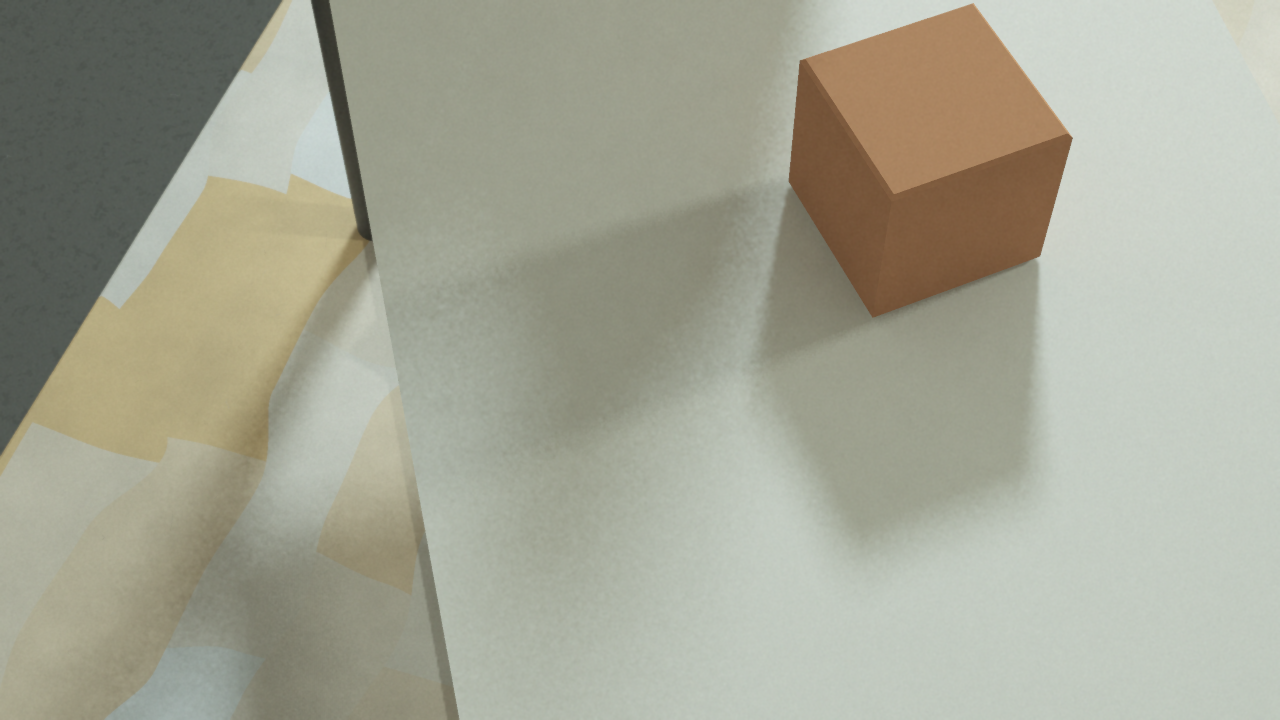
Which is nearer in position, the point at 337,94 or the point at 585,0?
the point at 585,0

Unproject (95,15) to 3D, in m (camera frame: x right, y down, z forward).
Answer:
(-0.525, -0.332, 1.848)

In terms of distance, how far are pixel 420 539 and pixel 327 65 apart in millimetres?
200

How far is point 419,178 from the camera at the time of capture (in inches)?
16.56

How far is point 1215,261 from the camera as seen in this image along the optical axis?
0.41 m

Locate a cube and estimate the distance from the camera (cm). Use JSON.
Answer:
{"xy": [925, 158], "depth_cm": 37.1}

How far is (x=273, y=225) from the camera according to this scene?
890mm

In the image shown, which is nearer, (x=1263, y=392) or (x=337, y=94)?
(x=1263, y=392)

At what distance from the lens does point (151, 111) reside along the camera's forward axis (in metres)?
1.78

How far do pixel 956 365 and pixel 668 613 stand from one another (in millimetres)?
82

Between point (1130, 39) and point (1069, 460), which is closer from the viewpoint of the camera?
point (1069, 460)

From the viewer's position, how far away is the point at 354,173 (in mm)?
846

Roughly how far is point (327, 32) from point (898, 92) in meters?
0.44

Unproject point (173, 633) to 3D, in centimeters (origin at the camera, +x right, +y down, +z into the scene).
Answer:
(-18.8, 11.0, 77.3)

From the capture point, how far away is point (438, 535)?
0.37 meters

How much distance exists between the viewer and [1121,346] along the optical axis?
1.294 feet

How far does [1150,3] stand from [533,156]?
0.493ft

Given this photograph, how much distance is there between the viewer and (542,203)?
0.42 m
